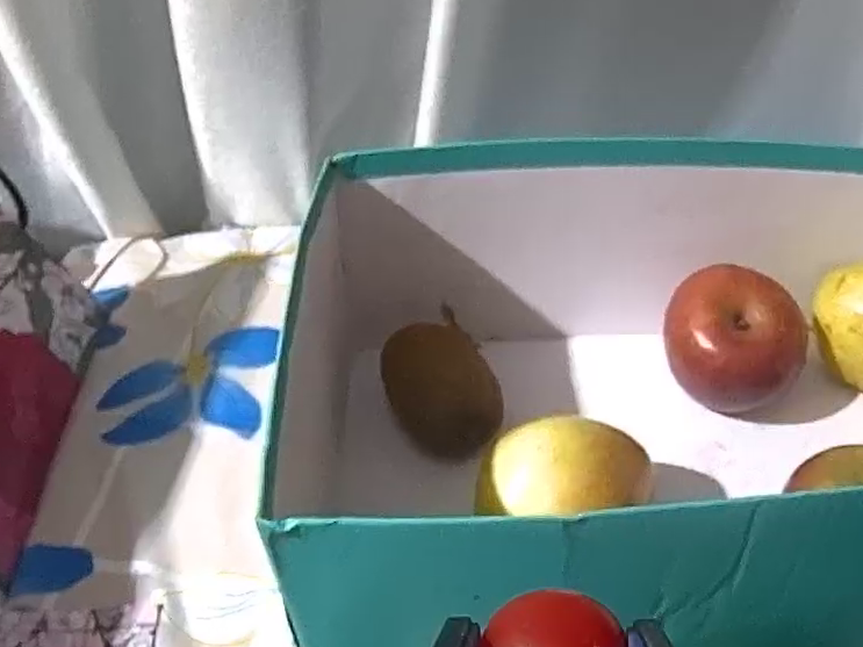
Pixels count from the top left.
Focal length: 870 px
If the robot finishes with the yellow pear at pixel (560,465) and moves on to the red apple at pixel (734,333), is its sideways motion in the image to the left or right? right
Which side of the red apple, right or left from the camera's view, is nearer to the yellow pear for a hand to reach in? left
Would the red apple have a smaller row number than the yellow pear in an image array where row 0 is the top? yes
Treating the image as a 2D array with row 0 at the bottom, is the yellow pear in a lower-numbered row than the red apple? yes
